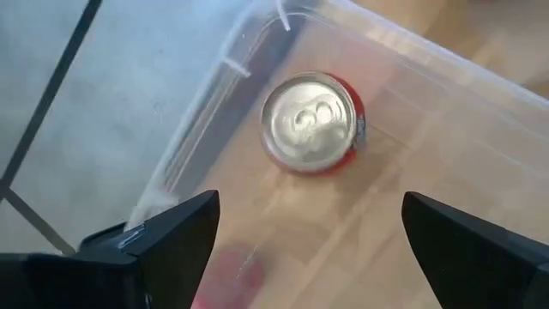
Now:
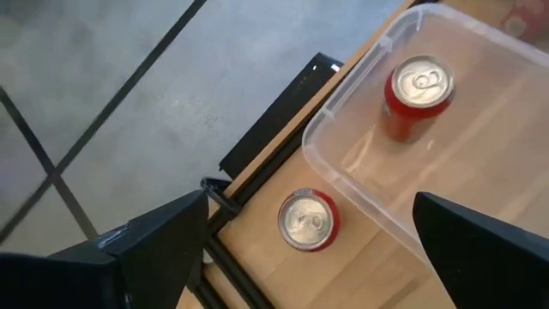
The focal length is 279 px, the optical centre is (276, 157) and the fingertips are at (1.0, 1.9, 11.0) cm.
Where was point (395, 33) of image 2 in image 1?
[248, 47]
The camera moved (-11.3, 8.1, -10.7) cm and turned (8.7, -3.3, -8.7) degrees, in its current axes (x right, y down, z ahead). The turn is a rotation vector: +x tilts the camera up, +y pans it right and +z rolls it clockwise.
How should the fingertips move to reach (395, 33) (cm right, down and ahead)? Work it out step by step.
In image 1: (248, 47)
Lens distortion: small
Corrected for the turn = (248, 47) rotated by (-8.7, 3.3, 8.7) degrees = (278, 92)
Disparity in x = 278 - 395 = -117 px
Pixels from centre = 278 - 276 = 2 px
Depth = (focal length * move right - pixels from centre * move ahead) / disparity = (279 * (-11.3) - 2 * (-10.7)) / (-117) = (-3152.7 - (-21.4)) / (-117) = -3131.3 / (-117) = 26.8 cm
Right of the camera: about 11.6 cm
Down from the camera: about -12.1 cm
From the fingertips = (right, down, depth) - fingertips = (11.6, -12.1, 26.8) - (1.0, 1.9, 11.0) = (10.6, -14.0, 15.8) cm
Would the fingertips close on that exact spot? no
